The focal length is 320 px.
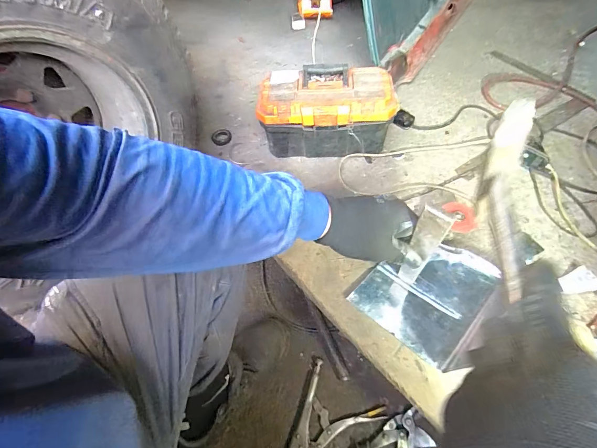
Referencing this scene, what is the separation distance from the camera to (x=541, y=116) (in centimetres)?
106.4

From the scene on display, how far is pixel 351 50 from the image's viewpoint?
56.31 inches

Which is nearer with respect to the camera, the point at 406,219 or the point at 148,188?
the point at 148,188

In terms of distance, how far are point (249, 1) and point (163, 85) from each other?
4.748 feet

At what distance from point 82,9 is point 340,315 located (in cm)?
62.6

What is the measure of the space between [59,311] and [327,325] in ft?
1.668

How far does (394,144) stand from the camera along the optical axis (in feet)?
3.448

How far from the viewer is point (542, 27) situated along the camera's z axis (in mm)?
1397

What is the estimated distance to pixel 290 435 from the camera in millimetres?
634

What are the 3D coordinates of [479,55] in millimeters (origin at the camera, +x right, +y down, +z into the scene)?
(742, -692, 1316)

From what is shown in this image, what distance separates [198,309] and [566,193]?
1.025 m

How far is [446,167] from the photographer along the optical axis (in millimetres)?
1002

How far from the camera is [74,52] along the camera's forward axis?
0.556 meters

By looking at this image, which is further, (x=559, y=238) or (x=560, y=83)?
(x=560, y=83)

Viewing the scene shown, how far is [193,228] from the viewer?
332mm

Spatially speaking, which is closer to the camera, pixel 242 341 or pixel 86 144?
pixel 86 144

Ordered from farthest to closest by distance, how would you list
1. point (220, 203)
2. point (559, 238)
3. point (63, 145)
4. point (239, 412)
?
point (559, 238) → point (239, 412) → point (220, 203) → point (63, 145)

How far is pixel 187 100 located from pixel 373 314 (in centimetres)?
60.5

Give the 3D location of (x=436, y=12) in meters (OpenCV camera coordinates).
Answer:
(0.564, -0.865, 1.313)

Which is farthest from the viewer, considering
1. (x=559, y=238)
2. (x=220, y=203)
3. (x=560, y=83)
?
(x=560, y=83)

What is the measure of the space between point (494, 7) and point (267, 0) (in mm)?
1152

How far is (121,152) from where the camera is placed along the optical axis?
0.284 metres

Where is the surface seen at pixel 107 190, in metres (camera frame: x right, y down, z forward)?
(-0.167, -0.029, 0.281)
